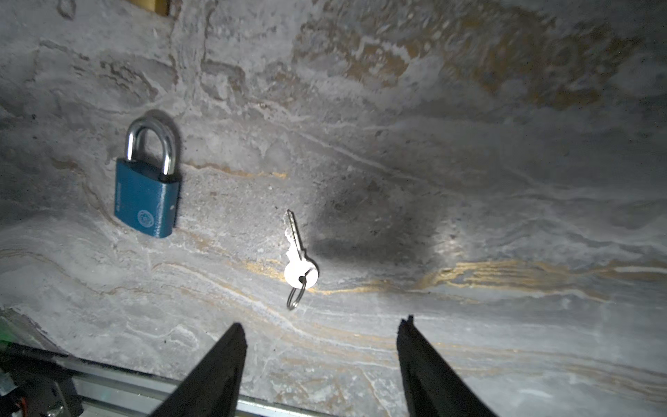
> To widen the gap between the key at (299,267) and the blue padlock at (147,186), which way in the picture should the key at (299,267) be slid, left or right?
right
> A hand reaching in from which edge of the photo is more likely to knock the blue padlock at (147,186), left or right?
left
